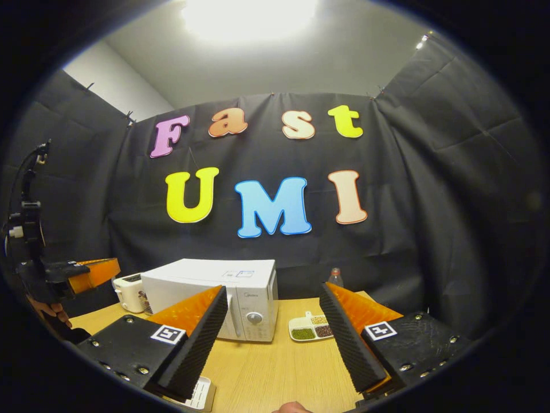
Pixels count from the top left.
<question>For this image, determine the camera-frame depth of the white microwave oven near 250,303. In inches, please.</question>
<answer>~16.1 inches</answer>
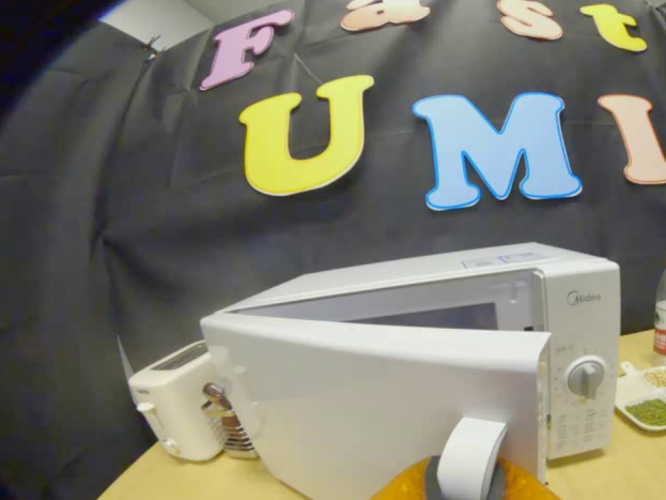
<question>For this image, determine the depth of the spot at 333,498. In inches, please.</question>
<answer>~9.7 inches</answer>
